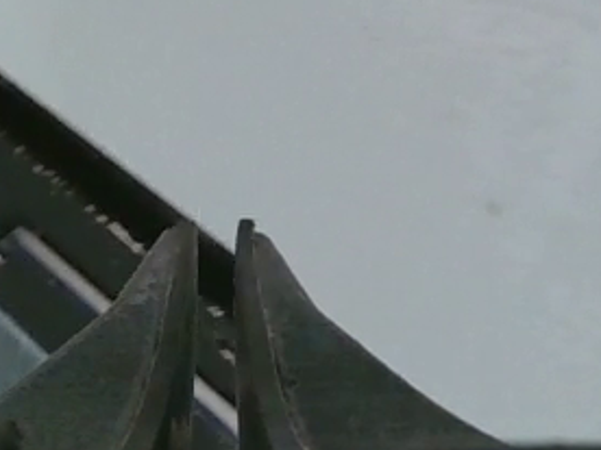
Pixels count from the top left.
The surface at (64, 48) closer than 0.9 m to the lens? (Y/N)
Y
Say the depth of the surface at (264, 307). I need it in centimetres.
11.0
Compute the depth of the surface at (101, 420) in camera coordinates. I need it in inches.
3.0
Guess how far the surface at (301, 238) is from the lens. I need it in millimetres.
340
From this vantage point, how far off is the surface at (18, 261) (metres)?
0.472
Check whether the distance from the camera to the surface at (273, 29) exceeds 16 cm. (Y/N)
Y
